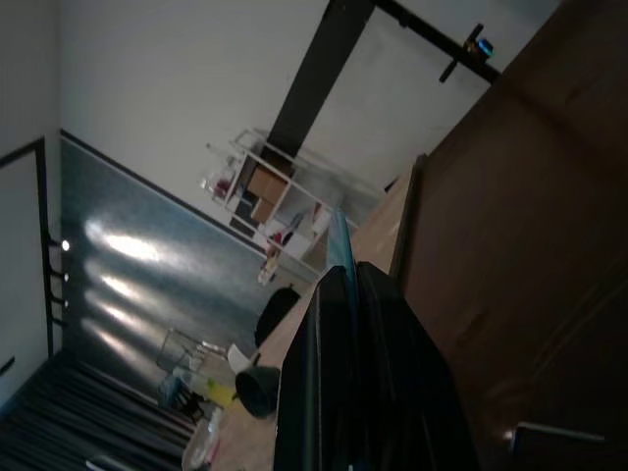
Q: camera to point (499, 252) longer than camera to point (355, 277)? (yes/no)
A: Yes.
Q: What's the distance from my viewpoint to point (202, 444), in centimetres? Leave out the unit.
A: 108.5
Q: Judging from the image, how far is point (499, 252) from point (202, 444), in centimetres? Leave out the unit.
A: 105.7
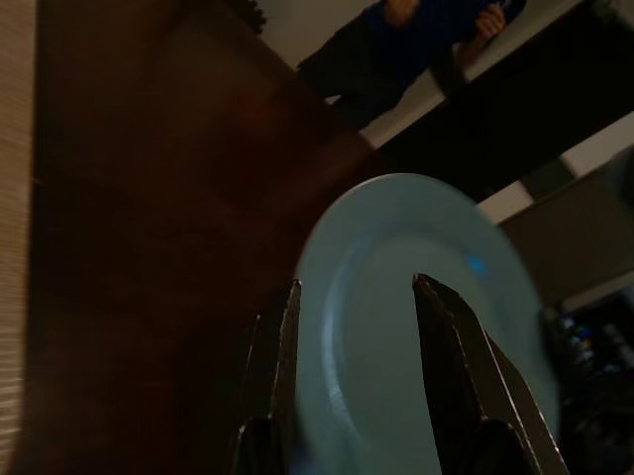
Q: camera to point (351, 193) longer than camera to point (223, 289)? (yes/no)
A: No.
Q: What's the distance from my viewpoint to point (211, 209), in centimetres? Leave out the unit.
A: 29.4
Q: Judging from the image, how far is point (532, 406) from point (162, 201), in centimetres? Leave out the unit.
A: 23.7
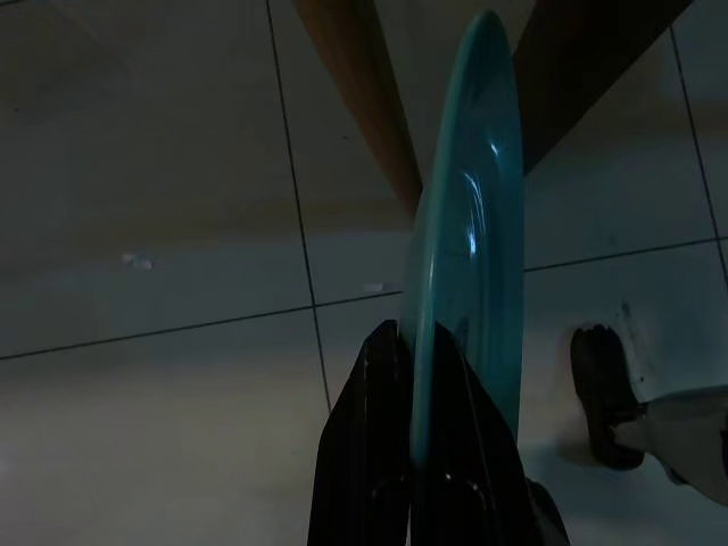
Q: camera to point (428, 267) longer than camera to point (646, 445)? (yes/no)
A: No.
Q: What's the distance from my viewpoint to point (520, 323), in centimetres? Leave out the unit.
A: 22.5
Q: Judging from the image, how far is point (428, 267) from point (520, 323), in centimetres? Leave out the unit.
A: 15.6
